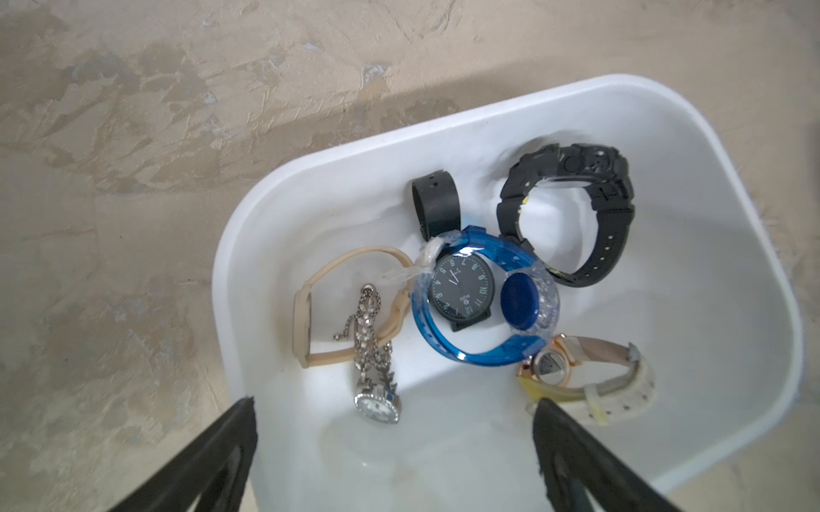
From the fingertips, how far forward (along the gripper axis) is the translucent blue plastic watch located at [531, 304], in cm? 6.1 centimeters
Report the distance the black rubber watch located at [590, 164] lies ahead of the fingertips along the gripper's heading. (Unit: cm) 8.6 centimeters
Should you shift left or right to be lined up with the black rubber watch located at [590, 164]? right
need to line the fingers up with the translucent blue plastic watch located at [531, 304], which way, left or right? right
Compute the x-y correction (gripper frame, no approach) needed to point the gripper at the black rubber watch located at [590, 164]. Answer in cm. right by 10.0 centimeters / up by 5.8 centimeters
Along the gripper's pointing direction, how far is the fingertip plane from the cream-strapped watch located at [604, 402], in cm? 2.0 centimeters
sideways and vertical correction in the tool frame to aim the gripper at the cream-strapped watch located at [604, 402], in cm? right by 9.0 centimeters / down by 2.3 centimeters
